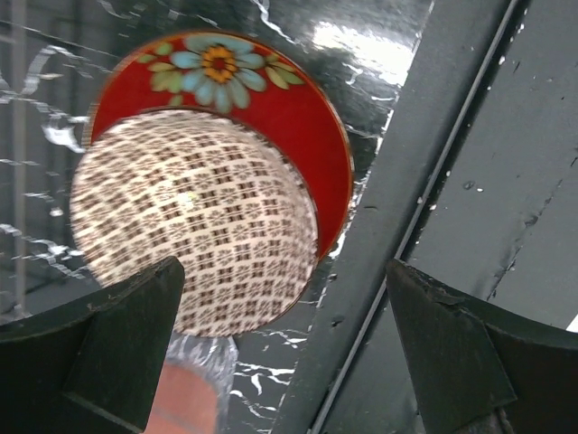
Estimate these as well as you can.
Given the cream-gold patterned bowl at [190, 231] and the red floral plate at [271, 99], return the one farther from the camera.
The red floral plate.
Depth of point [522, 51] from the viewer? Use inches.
7.0 in.
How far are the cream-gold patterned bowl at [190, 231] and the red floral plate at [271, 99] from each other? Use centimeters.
8.6 cm.
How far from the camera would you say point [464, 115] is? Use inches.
7.8 in.
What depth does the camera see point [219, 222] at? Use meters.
0.153 m.
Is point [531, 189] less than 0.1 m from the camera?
Nope.
